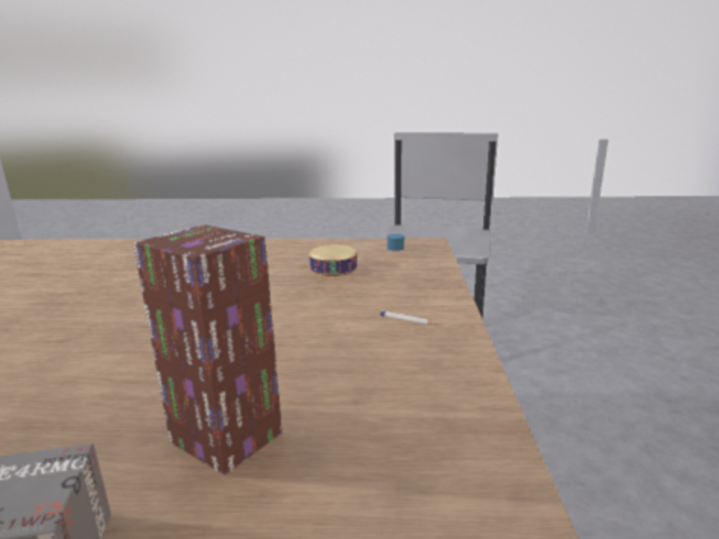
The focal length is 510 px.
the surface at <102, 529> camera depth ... 361 mm
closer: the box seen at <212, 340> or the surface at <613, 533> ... The box seen at <212, 340>
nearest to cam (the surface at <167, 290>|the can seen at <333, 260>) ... The surface at <167, 290>
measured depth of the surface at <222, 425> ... 407 mm
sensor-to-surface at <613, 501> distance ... 1287 mm
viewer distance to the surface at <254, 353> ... 423 mm
